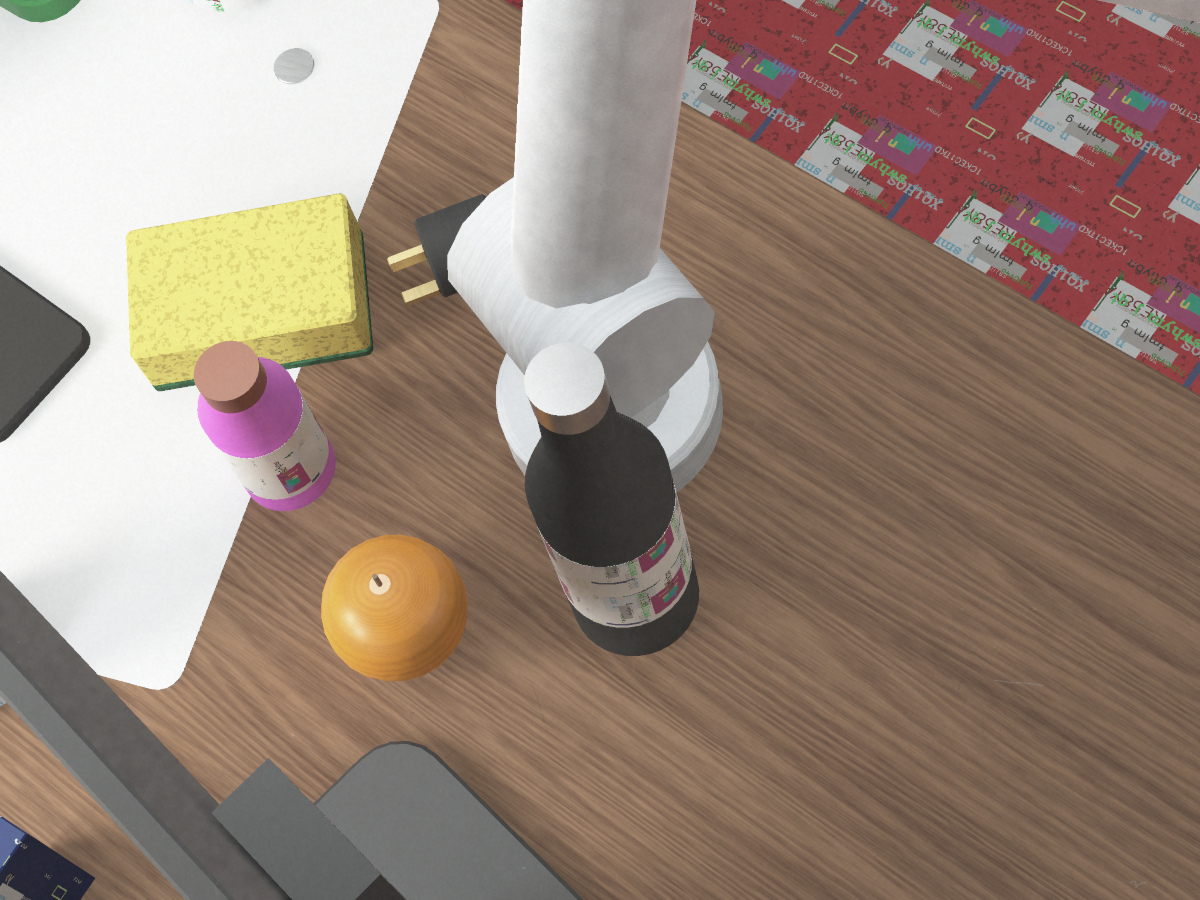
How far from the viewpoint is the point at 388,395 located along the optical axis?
105.6 centimetres

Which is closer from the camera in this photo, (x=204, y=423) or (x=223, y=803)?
(x=223, y=803)

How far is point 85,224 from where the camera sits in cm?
112.0

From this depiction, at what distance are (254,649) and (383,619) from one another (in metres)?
0.097

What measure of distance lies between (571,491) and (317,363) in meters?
0.270

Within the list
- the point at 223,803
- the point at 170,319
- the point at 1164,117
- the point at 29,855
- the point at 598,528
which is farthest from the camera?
the point at 1164,117

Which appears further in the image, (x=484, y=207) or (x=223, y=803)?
(x=484, y=207)

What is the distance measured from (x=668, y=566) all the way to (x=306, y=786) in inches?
8.12

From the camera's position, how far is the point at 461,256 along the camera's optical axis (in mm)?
914

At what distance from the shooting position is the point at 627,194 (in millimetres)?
821

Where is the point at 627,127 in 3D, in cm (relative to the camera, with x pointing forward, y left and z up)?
(78.6, -1.0, 11.9)

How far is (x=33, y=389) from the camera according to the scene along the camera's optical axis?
107.3 cm

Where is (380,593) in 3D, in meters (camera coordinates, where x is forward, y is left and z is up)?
(0.945, 0.097, -0.064)

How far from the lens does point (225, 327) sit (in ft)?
3.403

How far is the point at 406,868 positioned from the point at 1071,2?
1460 millimetres

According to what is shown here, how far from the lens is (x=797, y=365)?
103.3cm

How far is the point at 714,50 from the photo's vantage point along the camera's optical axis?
216.8 cm
